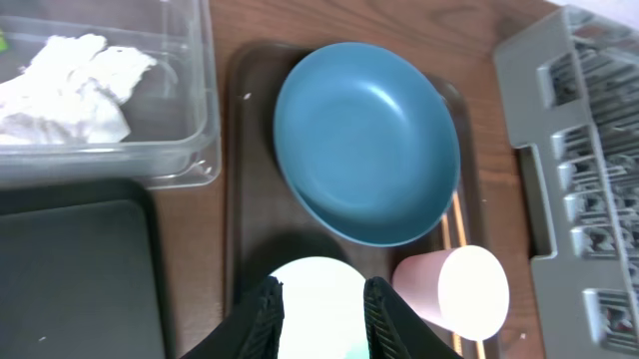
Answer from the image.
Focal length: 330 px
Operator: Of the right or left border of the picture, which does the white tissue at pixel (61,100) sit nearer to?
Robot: left
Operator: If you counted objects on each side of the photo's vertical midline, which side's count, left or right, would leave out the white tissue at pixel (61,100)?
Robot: right
